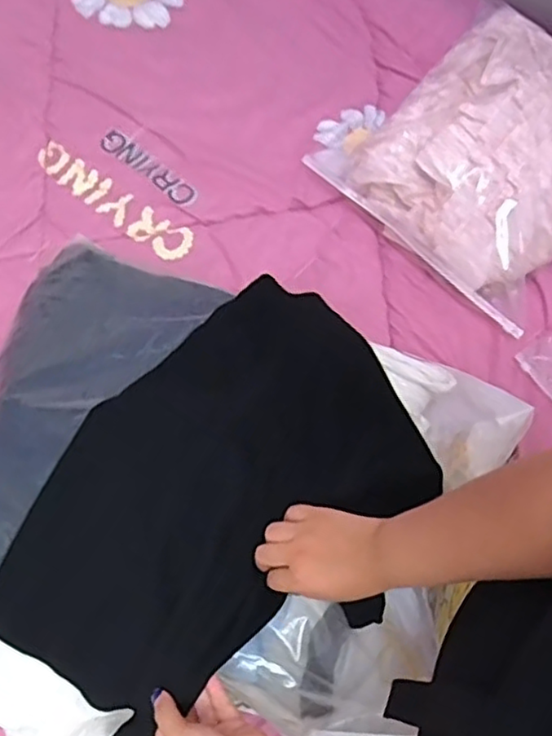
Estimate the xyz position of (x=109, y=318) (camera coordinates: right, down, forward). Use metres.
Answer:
(-0.188, -0.048, 0.770)

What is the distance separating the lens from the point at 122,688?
542 millimetres

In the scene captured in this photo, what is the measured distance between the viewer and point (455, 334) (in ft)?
2.684

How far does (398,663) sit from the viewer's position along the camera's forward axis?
63.7 cm

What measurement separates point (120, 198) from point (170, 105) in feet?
0.478

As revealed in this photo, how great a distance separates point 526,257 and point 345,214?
238 mm

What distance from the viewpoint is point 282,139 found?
3.020 ft

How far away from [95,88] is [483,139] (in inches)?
21.13

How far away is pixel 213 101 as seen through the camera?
37.65 inches

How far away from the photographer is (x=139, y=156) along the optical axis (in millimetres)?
944

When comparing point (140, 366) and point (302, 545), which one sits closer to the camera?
point (302, 545)

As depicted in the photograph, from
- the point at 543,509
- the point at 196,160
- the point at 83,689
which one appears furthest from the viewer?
the point at 196,160

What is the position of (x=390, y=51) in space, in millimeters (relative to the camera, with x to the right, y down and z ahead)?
(164, -427, 1001)

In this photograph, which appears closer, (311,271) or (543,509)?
(543,509)

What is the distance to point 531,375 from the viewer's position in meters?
0.780

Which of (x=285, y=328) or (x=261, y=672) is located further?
(x=285, y=328)

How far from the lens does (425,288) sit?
84.9 cm

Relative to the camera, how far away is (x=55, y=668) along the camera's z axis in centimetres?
57.5

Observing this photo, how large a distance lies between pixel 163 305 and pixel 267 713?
0.470 metres

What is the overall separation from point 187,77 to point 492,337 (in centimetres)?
54.7

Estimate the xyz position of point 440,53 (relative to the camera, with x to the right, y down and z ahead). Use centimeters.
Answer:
(22.9, -41.6, 97.6)

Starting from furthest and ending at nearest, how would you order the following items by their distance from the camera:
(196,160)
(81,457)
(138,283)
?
(196,160) → (138,283) → (81,457)

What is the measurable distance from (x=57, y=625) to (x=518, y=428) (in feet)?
1.740
